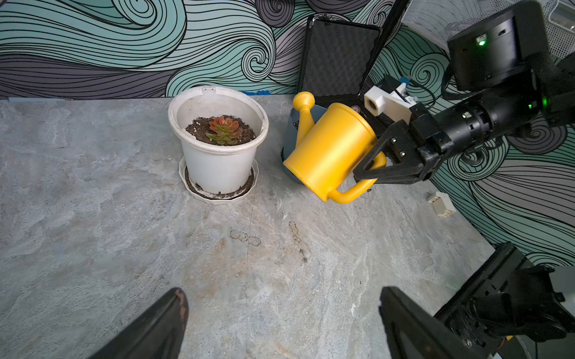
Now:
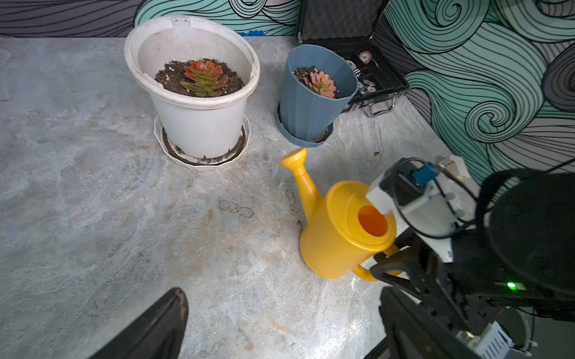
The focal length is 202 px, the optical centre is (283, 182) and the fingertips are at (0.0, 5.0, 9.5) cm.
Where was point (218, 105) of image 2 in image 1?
[236, 151]
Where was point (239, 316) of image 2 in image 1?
[247, 338]
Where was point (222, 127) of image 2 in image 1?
[237, 168]
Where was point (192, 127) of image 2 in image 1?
[212, 168]
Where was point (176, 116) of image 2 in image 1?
[201, 160]
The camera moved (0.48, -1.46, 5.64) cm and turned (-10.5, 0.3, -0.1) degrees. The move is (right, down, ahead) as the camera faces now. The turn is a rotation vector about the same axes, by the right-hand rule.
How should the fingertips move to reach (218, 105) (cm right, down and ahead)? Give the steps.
In image 1: (236, 151)
Lens distortion: small
Without the rotation = (236, 151) rotated by (10.5, -0.3, 0.1) degrees = (233, 111)
Disparity in x = 233 - 218 = 15 px
Pixels from centre = 233 - 283 = -50 px
Depth = (focal length × move right - pixels from centre × move ahead) / disparity = (202 × 0.48 - (-50) × 5.64) / 15 = (96.96 - (-282)) / 15 = 378.96 / 15 = 25.3 cm
Right of the camera ≈ -8.2 cm
Down from the camera ≈ -9.1 cm
Offset = (right, down, depth) - fingertips = (-8.2, -9.1, 25.3) - (0.0, 5.0, 9.5) = (-8.2, -14.1, 15.8) cm
Between the fingers? no
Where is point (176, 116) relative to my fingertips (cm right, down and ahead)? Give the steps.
In image 1: (201, 160)
Lens distortion: small
Without the rotation = (201, 160) rotated by (10.5, -0.3, 0.1) degrees = (197, 121)
Disparity in x = 197 - 176 = 21 px
Pixels from centre = 197 - 283 = -86 px
Depth = (focal length × move right - pixels from centre × move ahead) / disparity = (202 × 0.48 - (-86) × 5.64) / 21 = (96.96 - (-485.04)) / 21 = 582 / 21 = 27.7 cm
Right of the camera ≈ -14.8 cm
Down from the camera ≈ -8.5 cm
Offset = (right, down, depth) - fingertips = (-14.8, -8.5, 27.7) - (0.0, 5.0, 9.5) = (-14.8, -13.5, 18.2) cm
Between the fingers? no
